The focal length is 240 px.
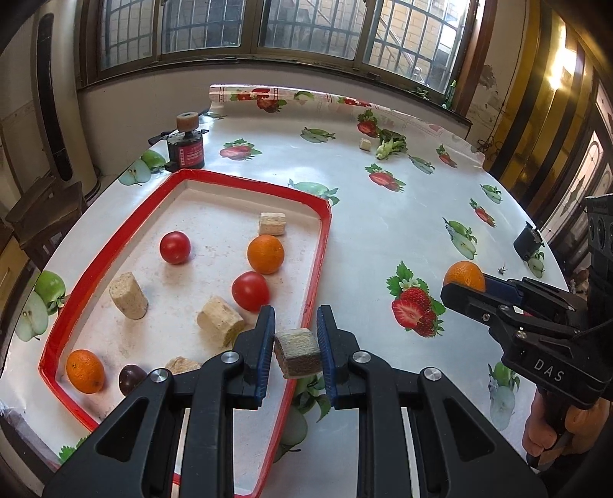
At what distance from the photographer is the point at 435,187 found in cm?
42.0

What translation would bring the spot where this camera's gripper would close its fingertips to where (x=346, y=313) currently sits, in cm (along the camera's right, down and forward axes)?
(4.9, 2.3, 8.1)

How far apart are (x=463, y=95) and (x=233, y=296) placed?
1574 millimetres

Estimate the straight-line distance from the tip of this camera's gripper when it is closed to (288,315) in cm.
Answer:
7.3

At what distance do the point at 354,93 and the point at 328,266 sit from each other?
1234 mm

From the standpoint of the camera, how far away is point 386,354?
0.615 ft

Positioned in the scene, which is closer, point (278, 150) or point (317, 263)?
point (317, 263)

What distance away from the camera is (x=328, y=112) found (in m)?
0.532

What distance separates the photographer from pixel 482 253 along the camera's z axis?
307 mm

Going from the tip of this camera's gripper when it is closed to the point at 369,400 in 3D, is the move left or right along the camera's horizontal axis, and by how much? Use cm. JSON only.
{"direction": "right", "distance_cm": 2.3}

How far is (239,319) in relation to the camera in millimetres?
168

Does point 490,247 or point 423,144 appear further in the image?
point 423,144

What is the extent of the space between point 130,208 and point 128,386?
234 mm

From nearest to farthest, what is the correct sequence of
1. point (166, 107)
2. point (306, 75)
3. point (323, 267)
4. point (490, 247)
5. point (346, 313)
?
point (346, 313) → point (323, 267) → point (490, 247) → point (306, 75) → point (166, 107)

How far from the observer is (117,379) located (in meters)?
0.131

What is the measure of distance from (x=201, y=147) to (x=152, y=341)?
28.3cm

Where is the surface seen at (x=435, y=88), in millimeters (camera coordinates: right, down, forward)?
(910, -1050, 1048)

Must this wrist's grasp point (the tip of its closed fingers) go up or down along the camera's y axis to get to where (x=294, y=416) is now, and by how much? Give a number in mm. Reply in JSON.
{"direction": "down", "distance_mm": 88}

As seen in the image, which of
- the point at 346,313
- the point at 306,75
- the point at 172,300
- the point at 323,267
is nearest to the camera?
the point at 172,300

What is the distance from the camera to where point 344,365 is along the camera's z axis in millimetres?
75

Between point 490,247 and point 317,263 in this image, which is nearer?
point 317,263

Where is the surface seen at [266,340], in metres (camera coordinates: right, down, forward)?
(-0.012, 0.037, 0.093)

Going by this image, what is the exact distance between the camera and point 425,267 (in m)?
0.264

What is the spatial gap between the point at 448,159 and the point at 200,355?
76.7cm

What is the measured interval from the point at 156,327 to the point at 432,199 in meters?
0.462

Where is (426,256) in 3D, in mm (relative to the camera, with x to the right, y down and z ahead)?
(176, 7, 278)

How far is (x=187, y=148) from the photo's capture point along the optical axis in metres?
0.296
